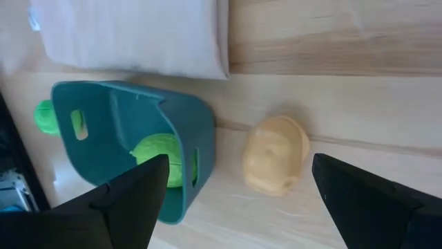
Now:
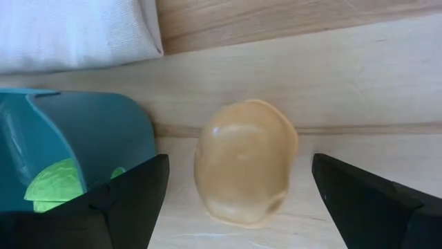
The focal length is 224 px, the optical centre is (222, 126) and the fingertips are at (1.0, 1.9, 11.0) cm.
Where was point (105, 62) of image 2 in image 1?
[190, 76]
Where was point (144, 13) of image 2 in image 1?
[220, 51]
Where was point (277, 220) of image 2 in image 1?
[289, 193]
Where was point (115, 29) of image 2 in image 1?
[200, 59]
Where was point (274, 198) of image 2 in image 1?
[288, 179]
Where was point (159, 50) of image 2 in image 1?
[227, 74]
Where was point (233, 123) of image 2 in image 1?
[269, 130]
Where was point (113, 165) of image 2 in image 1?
[194, 146]
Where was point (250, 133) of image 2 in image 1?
[278, 138]
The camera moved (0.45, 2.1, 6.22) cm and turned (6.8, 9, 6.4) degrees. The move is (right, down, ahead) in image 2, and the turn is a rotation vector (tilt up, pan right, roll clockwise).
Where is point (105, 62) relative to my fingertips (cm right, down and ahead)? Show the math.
In image 1: (190, 76)
Lens distortion: small
Corrected for the turn = (190, 76) rotated by (-6.8, -9, -6.4) degrees = (150, 108)
Disparity in y = 108 − 62 = 46 px
Pixels from centre = 108 − 126 = -18 px
Depth = (focal length × move down − pixels from centre × move ahead) / disparity = (224 × 2.1 − (-18) × 6.22) / 46 = (470.4 − (-111.96)) / 46 = 582.36 / 46 = 12.7 cm
Right of the camera = (x − centre x) × depth / focal length = (105 − 222) × 12.7 / 224 = -6.6 cm
Down from the camera = (y − centre y) × depth / focal length = (62 − 126) × 12.7 / 224 = -3.6 cm
From the fingertips = (right, down, depth) − fingertips = (-6.6, -3.6, 12.7) − (1.0, 1.9, 11.0) = (-7.6, -5.5, 1.7) cm
Between the fingers? no
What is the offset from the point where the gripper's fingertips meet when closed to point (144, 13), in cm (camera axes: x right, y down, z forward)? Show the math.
In image 1: (220, 51)
Lens distortion: small
Corrected for the turn = (220, 51) rotated by (-6.8, -9, -6.4) degrees = (178, 81)
Disparity in y = 81 − 13 = 68 px
Pixels from centre = 81 − 126 = -45 px
Depth = (focal length × move down − pixels from centre × move ahead) / disparity = (224 × 2.1 − (-45) × 6.22) / 68 = (470.4 − (-279.9)) / 68 = 750.3 / 68 = 11.0 cm
Right of the camera = (x − centre x) × depth / focal length = (144 − 222) × 11.0 / 224 = -3.8 cm
Down from the camera = (y − centre y) × depth / focal length = (13 − 126) × 11.0 / 224 = -5.5 cm
From the fingertips = (right, down, depth) − fingertips = (-3.8, -5.5, 11.0) − (1.0, 1.9, 11.0) = (-4.8, -7.4, 0.0) cm
Between the fingers? no
